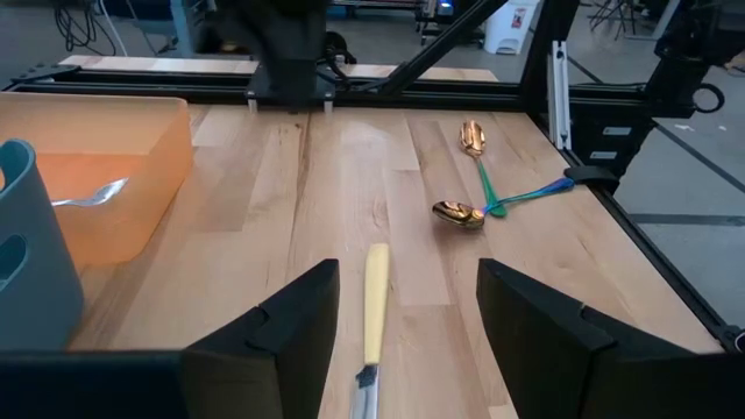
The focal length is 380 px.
Question: Find the gripper-frame vertical offset from the pointing axis to the knife at <375, 305>. (in inches)
Answer: down: 4.3 in

Question: How far do I shift left or right to line up with the knife at <375, 305>? (in inches)
Answer: left: 0.4 in

Question: Robot self-check: advance 2 in in gripper direction; still short of the knife at <375, 305>?
Answer: yes

